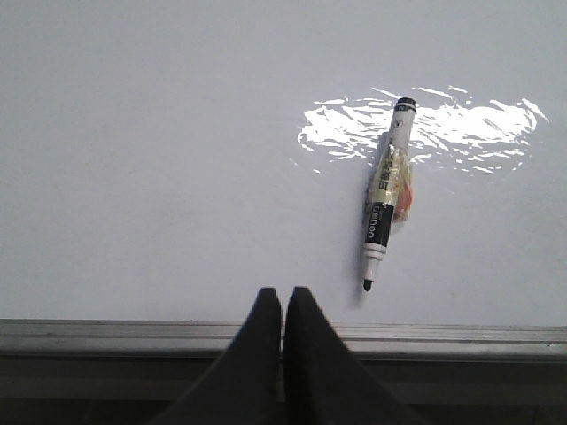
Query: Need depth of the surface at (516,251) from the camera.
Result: 30.3 cm.
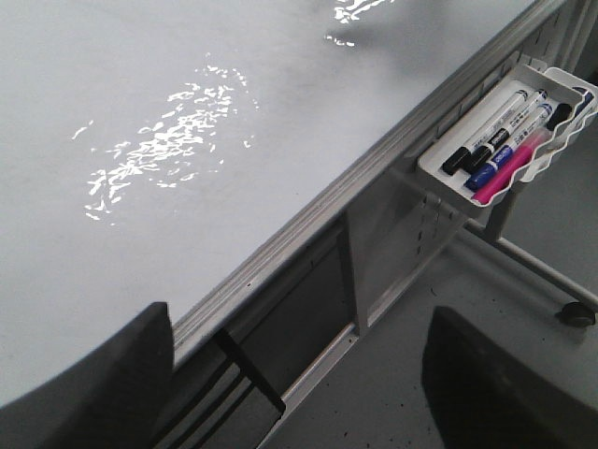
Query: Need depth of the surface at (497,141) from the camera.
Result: 49.5 cm.
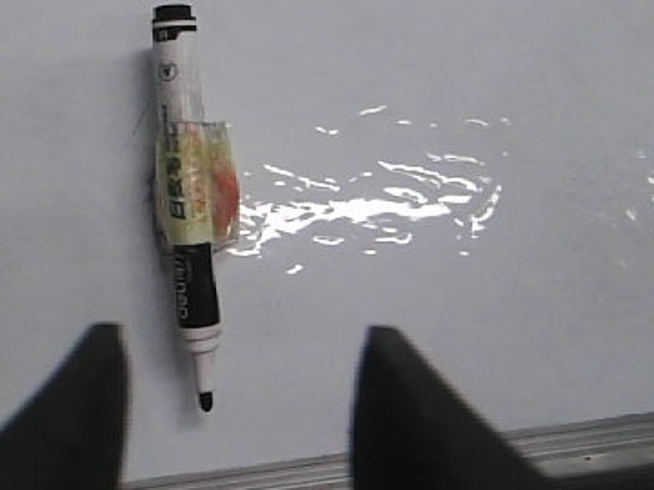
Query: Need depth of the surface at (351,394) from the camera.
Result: 33.6 cm.
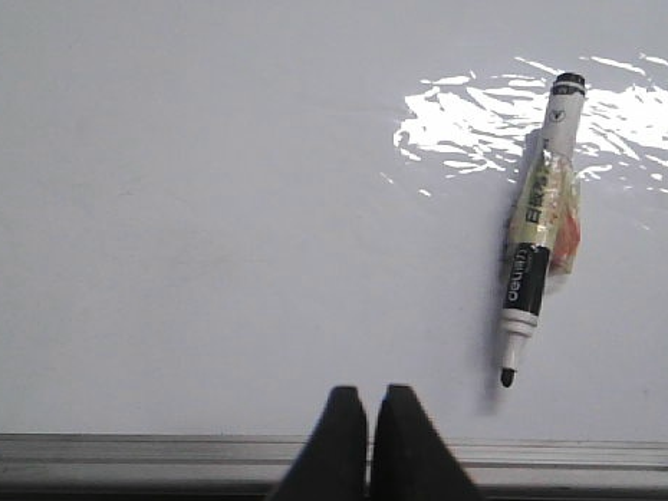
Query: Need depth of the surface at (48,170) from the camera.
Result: 32.0 cm.
